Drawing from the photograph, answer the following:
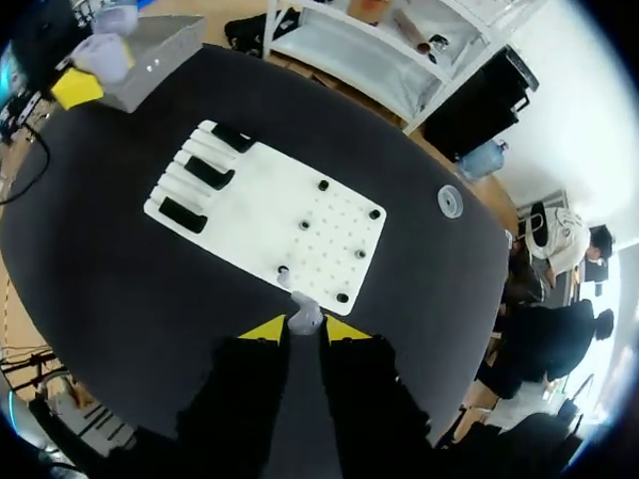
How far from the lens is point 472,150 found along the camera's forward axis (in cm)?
128.0

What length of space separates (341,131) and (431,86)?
5.293 feet

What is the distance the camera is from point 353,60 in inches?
47.86

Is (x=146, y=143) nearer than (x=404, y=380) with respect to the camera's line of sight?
Yes

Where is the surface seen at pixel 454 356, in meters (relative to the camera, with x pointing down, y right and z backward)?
(0.220, 0.256, -0.326)

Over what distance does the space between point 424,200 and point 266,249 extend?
27.0 centimetres

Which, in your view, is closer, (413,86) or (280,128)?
(280,128)

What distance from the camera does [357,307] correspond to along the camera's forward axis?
11.32 inches

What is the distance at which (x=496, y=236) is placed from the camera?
0.415 metres

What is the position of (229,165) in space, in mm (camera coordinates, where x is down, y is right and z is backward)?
(-95, -115, -264)

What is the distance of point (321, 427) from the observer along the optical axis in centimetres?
24.3

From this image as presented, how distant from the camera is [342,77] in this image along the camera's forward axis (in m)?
1.169

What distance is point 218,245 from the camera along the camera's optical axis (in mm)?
246

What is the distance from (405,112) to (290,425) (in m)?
1.604

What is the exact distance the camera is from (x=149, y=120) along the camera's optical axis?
0.799ft

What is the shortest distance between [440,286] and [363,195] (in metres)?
0.199

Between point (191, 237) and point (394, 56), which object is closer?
point (191, 237)

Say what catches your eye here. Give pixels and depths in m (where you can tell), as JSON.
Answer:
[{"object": "board", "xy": [264, 192], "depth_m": 0.271}, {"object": "small round clear dish", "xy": [450, 200]}, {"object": "grey box", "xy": [153, 44]}, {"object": "small pale earbud", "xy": [302, 312]}]
